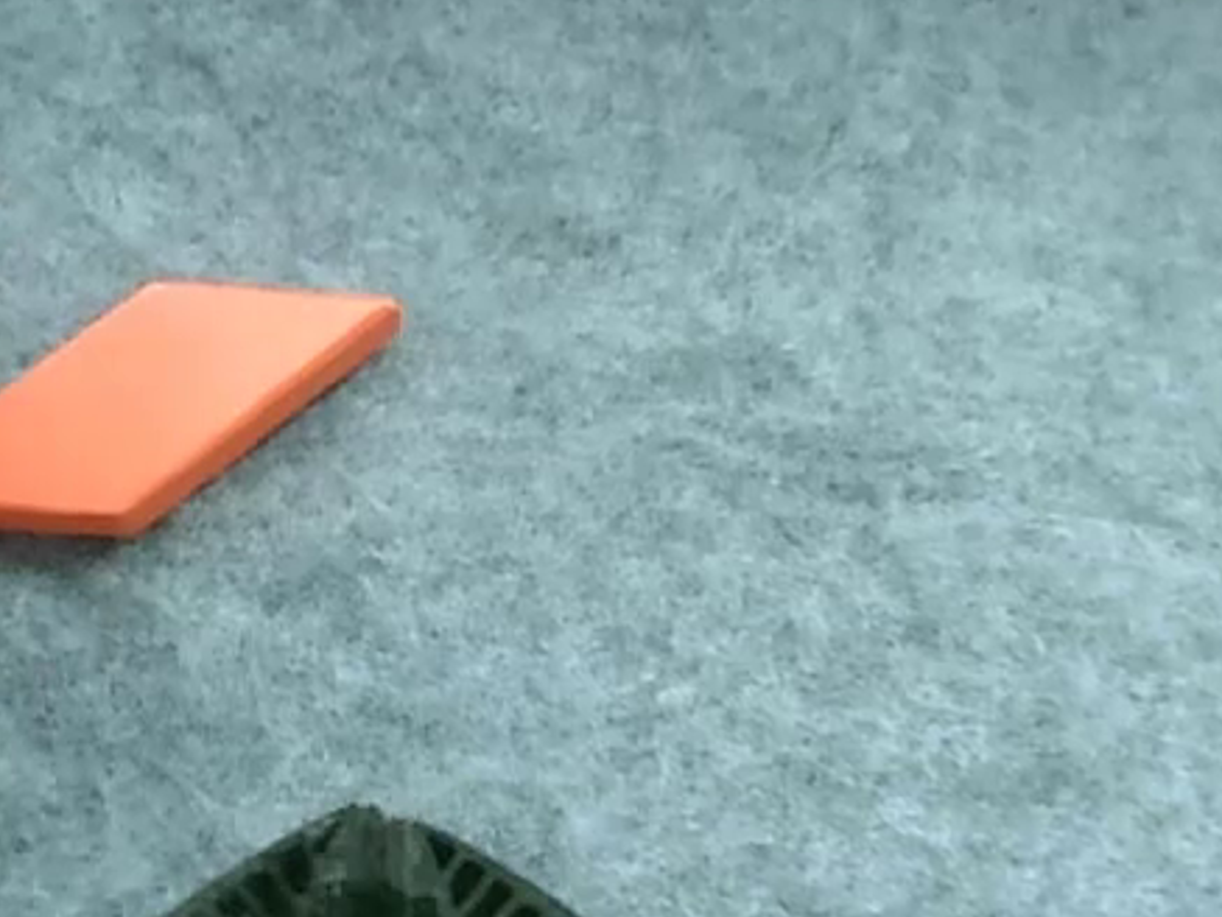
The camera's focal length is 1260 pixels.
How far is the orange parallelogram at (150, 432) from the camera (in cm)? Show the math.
Physical span ≈ 2.7 cm
Edge pixels: (79, 334), (194, 493)
Apparent span = √((194 - 79)² + (493 - 334)²) = 196 px
Depth = focal length · physical span / apparent span = 1260 · 2.7 / 196 = 17.4 cm
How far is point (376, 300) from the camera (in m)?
0.174
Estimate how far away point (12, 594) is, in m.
0.169
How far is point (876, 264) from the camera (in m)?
0.190
